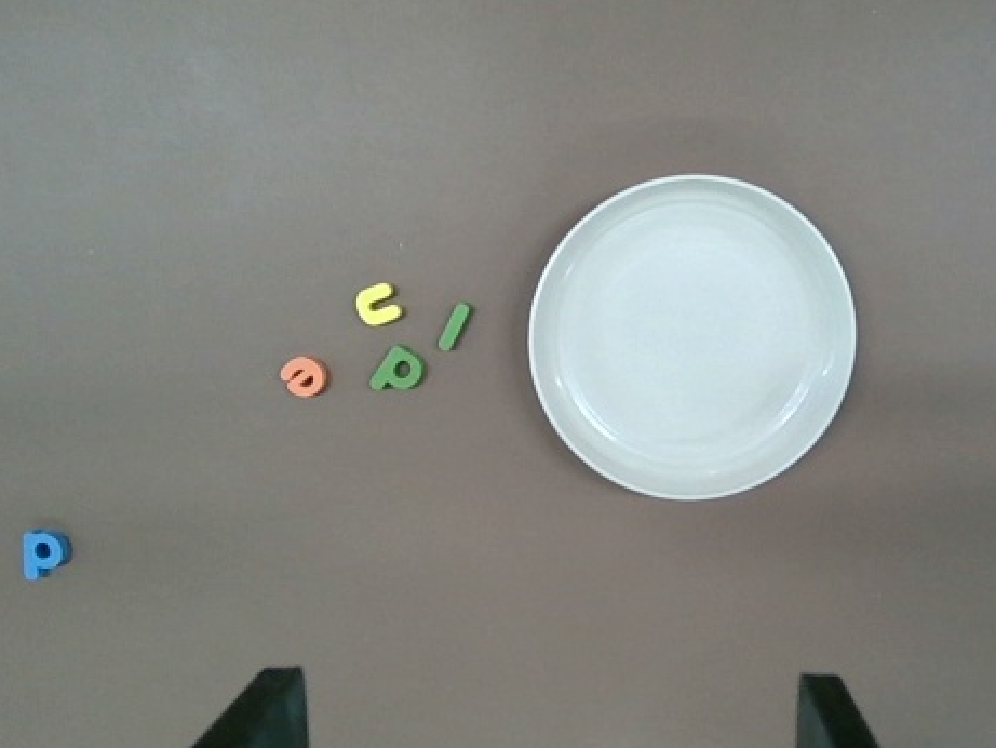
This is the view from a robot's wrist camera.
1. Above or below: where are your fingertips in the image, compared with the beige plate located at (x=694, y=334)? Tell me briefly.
The fingertips appear below the beige plate located at (x=694, y=334) in the image.
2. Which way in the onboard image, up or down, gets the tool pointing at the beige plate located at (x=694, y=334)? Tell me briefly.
Up from the camera's view.
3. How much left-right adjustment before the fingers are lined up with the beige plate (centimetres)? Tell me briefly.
Approximately 6.4 cm to the right.
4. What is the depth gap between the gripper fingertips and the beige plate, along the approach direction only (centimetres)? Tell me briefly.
Still 37.0 cm.
